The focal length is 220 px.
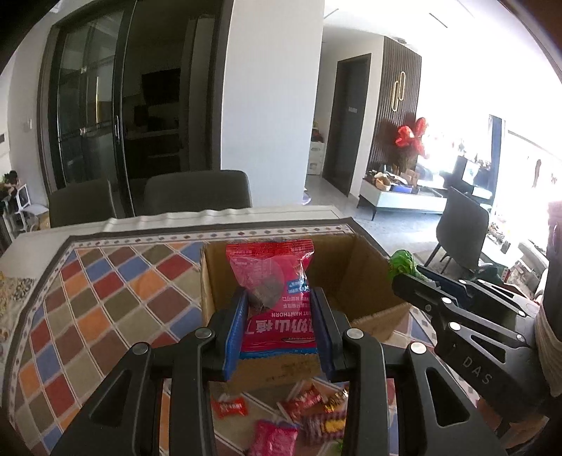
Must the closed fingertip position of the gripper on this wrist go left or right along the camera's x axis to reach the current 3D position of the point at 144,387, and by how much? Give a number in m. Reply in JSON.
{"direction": "left", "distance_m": 0.046}

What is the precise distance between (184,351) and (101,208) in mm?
871

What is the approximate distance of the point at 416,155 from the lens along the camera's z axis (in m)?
2.20

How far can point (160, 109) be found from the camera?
249.0 cm

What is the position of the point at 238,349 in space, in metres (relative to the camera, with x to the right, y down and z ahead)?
(-0.018, 0.051, 0.088)

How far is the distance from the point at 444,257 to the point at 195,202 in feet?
7.29

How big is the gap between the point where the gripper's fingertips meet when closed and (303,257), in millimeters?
28

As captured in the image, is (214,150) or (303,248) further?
(214,150)

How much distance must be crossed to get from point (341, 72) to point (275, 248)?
145.35 inches

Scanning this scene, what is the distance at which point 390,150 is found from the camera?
7.483 ft

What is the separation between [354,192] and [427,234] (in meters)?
1.13

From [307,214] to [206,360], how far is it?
66.0 centimetres

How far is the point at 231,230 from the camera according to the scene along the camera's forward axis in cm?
58.1

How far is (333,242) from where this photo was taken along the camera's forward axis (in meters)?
0.31

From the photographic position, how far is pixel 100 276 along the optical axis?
1.210 feet

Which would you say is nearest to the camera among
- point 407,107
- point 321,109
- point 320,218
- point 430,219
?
point 320,218

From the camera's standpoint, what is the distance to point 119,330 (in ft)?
0.91

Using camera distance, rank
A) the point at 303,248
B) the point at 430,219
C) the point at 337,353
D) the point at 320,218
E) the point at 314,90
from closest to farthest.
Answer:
the point at 337,353 → the point at 303,248 → the point at 320,218 → the point at 314,90 → the point at 430,219

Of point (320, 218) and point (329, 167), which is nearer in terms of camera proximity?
point (320, 218)

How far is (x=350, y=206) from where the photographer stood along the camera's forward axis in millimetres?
2632

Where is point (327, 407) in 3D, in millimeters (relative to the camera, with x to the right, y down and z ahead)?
(65, 223, 217)

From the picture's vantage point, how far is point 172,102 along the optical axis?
2.48 m

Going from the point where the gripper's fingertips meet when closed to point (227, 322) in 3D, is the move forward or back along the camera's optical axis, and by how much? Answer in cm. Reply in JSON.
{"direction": "back", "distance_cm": 3.9}

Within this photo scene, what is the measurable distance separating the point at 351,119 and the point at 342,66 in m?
0.94

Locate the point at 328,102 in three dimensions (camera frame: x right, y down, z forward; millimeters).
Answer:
(833, -2284, 3024)

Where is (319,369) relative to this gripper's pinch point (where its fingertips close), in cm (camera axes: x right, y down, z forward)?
(5.3, 13.2, 10.6)

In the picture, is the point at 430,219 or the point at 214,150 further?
the point at 430,219
